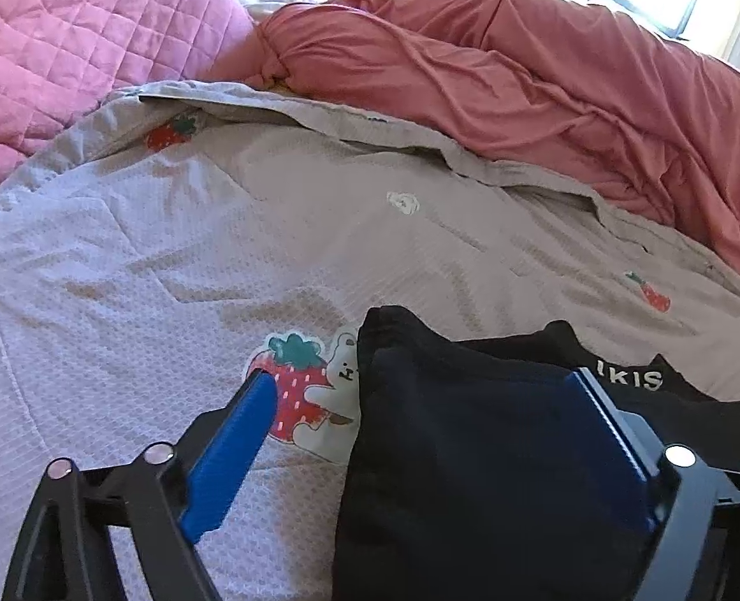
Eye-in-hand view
Q: Is the strawberry-print bedspread near column 164, row 261 more distant from the camera than 30 centimeters? True or false?
A: false
Q: Is the point at column 226, row 493 farther from the camera than the point at column 341, row 150, or is it the other way around?
A: the point at column 341, row 150
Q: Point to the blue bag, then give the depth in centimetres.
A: not in the image
